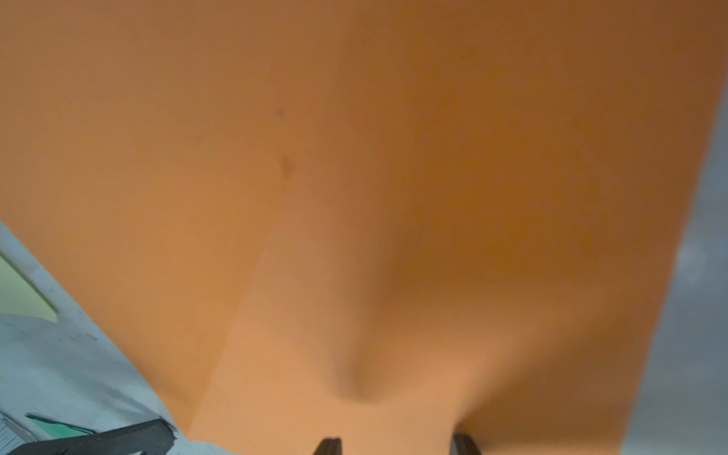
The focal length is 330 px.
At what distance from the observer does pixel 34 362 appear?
0.841ft

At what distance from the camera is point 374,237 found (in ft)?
0.223

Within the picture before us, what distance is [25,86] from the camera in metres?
0.085

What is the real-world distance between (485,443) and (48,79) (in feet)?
0.434

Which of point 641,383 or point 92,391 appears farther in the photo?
point 92,391

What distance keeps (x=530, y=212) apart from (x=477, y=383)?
0.147 ft

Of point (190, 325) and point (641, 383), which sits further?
point (190, 325)

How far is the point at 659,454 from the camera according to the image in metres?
0.063

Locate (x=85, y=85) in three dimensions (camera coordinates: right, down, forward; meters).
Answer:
(-0.056, -0.026, 0.077)

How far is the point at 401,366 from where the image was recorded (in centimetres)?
8.5

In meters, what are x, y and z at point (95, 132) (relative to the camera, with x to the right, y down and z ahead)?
(-0.059, -0.019, 0.083)

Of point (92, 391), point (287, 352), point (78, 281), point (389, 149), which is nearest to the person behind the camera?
point (389, 149)

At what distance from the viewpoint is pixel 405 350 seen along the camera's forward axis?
0.081 metres

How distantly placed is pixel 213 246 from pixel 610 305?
8.8cm

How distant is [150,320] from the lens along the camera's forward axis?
5.10 inches

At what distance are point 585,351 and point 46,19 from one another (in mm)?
118

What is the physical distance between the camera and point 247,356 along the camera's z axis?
11.4 centimetres

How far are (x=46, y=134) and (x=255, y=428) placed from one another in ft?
0.409

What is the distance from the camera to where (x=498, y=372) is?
72mm

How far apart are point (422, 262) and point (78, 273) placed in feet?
0.440

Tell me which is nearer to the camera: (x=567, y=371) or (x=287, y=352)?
(x=567, y=371)

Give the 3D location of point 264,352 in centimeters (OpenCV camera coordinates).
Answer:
(-3.1, 3.8, 10.9)

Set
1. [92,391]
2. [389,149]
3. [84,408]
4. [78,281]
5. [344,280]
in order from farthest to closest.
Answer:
1. [84,408]
2. [92,391]
3. [78,281]
4. [344,280]
5. [389,149]
